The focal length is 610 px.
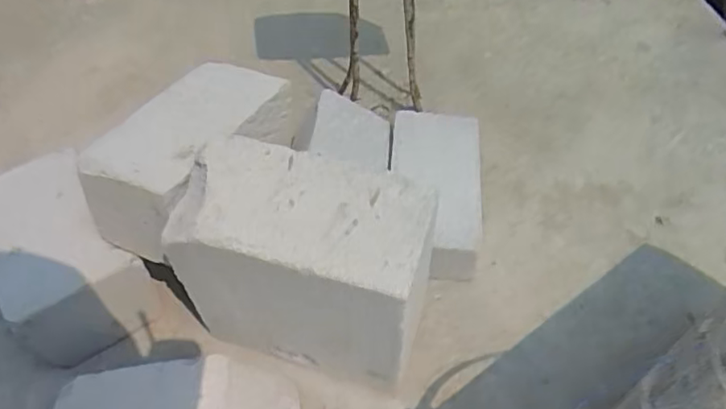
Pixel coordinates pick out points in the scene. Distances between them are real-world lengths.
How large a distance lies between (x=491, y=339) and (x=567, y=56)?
0.474 m

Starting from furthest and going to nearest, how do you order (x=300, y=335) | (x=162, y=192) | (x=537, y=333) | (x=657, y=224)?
(x=657, y=224)
(x=537, y=333)
(x=300, y=335)
(x=162, y=192)

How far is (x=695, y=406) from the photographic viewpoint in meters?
0.326

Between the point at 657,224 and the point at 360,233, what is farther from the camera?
the point at 657,224

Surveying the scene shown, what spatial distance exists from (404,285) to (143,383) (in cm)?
25.1

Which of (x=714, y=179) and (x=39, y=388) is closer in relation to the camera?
(x=39, y=388)

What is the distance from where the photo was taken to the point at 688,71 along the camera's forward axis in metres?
0.870

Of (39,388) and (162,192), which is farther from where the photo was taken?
(39,388)

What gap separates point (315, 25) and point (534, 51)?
0.361m

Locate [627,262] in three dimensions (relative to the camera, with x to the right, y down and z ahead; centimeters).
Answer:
(28.7, 6.3, 67.7)

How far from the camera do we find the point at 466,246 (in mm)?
623

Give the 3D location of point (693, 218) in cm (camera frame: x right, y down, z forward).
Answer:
(37.5, 1.6, 71.0)

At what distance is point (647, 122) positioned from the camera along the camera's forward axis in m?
0.802

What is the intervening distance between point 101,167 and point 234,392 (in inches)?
8.84

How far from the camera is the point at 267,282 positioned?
46.4cm

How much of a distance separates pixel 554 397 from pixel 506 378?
0.149 feet

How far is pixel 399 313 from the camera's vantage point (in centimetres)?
43.0

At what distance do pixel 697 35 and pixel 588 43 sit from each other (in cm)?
16.4

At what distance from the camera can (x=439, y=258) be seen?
635mm

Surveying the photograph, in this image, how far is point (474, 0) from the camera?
1.019m

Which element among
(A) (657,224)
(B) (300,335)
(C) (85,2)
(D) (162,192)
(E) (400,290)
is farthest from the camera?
(C) (85,2)

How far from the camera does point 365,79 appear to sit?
3.009ft

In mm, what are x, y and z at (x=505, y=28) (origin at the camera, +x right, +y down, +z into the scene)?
(219, -273, 951)
